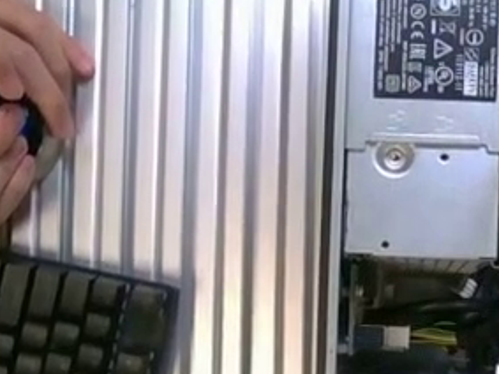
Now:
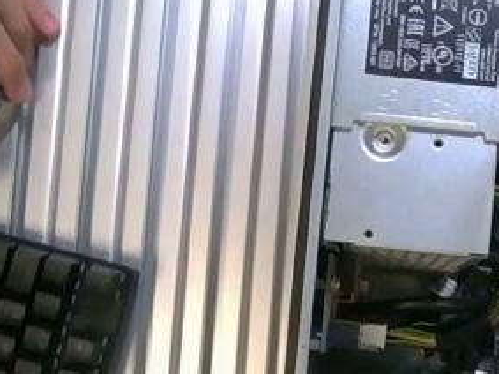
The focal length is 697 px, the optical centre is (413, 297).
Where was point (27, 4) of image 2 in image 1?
[65, 47]
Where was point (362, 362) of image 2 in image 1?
[392, 362]
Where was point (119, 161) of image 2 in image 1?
[155, 187]
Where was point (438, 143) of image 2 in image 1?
[444, 157]
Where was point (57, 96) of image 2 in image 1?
[95, 130]
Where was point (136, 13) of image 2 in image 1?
[163, 47]
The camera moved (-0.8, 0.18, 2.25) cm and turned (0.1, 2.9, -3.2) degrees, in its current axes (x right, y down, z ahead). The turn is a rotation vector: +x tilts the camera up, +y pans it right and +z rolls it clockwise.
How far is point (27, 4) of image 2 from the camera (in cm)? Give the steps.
In image 1: (65, 47)
Lens distortion: too large to triangulate
Depth ≈ 40.2 cm
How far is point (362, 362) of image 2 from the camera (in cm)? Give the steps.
In image 1: (392, 362)
Lens distortion: small
Without the rotation = (392, 362) rotated by (-0.1, -2.9, 3.2) degrees = (353, 361)
Parallax in x = 353 - 362 = -9 px, too small to triangulate
Depth ≈ 31.1 cm
